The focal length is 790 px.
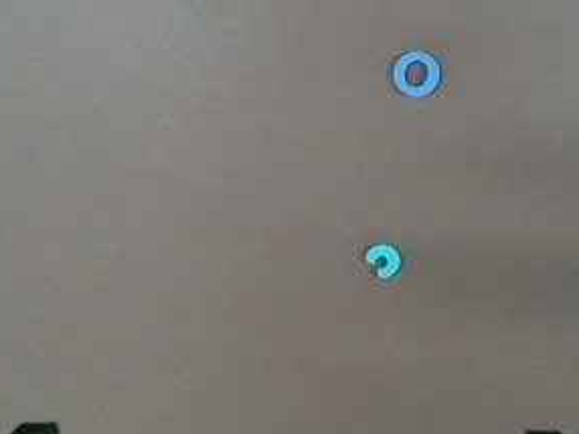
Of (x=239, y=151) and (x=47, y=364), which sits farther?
(x=47, y=364)

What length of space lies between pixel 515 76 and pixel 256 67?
7.41 inches

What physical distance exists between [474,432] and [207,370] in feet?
0.70

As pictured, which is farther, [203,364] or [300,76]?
[203,364]

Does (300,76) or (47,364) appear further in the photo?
(47,364)

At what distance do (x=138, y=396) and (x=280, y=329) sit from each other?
12.1cm

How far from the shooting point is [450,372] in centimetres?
60.4

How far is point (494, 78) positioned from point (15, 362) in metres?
0.42

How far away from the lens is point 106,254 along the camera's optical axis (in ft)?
1.96

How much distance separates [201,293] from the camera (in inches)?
23.61

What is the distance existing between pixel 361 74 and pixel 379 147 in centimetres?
5.5

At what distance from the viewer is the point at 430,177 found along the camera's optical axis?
57.5 cm

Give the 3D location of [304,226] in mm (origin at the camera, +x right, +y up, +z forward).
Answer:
(12, -6, 586)

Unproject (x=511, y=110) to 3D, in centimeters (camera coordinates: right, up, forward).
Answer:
(16.3, 7.8, 56.2)

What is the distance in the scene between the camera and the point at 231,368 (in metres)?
0.61

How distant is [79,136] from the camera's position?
0.58 meters

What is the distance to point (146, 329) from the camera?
1.993ft

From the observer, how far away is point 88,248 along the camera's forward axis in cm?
59.6

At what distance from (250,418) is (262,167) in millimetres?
196

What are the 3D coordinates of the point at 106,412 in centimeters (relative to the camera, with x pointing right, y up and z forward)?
(-14.0, -14.9, 62.2)

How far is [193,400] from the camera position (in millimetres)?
617
